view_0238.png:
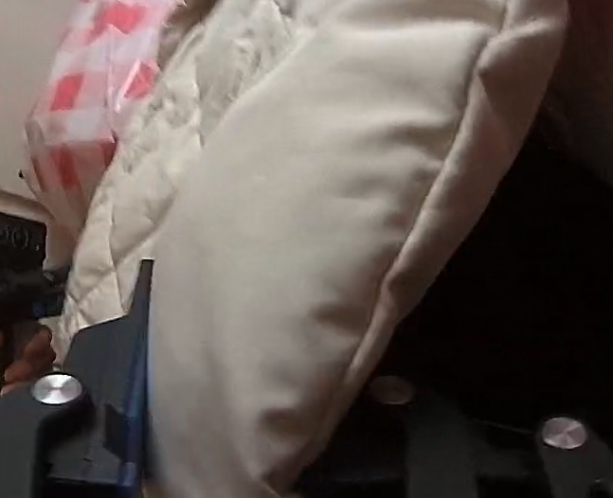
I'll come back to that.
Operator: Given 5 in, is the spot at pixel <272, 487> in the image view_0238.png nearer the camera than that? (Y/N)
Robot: Y
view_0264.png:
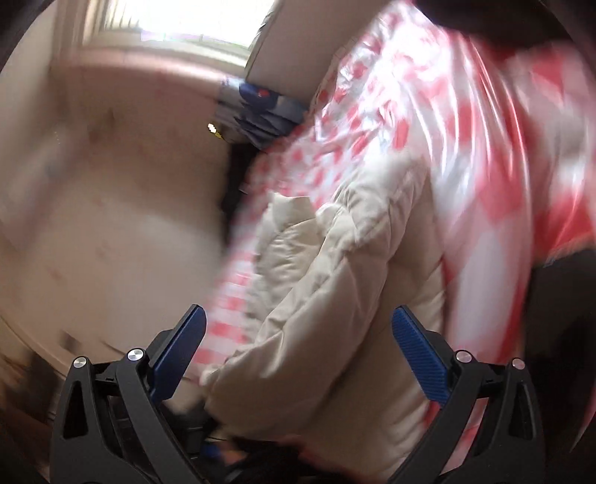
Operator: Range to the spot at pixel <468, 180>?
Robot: I'd say 8.4 in.
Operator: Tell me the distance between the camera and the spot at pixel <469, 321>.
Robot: I'd say 6.9 in.
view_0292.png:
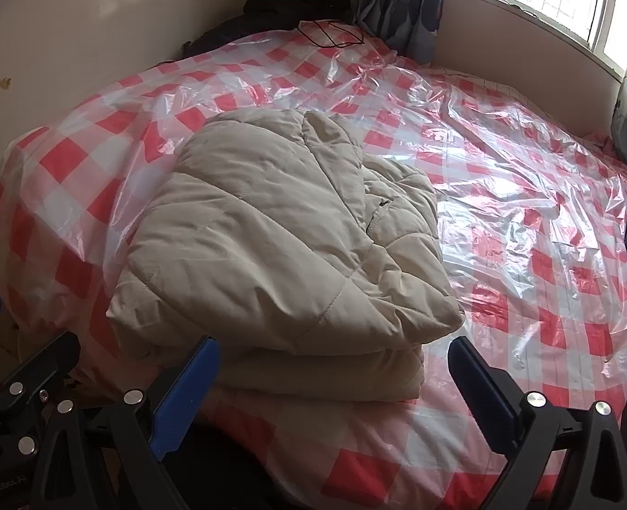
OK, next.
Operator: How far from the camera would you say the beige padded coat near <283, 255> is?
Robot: Around 7.1 in.
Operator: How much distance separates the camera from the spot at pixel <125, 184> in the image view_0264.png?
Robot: Looks like 46.9 in.
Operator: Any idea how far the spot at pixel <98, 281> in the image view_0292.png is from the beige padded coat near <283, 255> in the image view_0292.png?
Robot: 8.0 in
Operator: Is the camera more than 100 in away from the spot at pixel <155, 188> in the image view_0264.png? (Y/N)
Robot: N
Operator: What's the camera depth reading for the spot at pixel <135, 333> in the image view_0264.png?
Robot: I'd estimate 35.6 in.
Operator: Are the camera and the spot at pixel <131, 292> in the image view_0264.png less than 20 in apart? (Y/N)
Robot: N
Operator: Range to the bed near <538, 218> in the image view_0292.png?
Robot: 16.0 in, roughly.
